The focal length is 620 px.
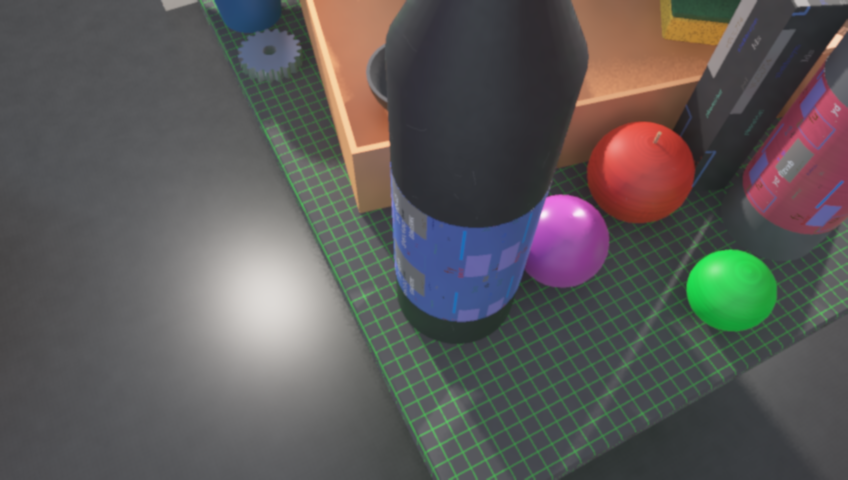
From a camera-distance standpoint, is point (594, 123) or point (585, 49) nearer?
point (585, 49)

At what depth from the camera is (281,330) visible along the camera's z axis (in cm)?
132.3

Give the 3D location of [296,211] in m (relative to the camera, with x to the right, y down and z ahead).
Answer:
(-0.303, -0.068, 1.481)

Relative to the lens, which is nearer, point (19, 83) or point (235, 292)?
point (235, 292)

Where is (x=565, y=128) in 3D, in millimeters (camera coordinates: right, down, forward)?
(63, -50, 279)

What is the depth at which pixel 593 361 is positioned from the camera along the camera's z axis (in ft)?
1.445

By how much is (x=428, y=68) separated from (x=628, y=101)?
0.283 metres

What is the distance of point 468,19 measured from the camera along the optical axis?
0.750 ft

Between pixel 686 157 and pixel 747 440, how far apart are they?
993 mm

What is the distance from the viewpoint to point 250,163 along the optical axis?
1553 mm

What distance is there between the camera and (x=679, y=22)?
589mm

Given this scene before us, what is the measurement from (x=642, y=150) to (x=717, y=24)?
0.744 feet

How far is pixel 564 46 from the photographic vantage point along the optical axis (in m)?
0.244

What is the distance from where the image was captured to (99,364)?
50.33 inches

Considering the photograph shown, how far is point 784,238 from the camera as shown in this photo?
0.461 meters

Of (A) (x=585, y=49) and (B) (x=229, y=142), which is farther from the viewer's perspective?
(B) (x=229, y=142)

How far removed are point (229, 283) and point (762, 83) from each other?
118.4cm

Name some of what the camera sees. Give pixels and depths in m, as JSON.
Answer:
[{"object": "gear", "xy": [270, 56], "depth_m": 0.575}]
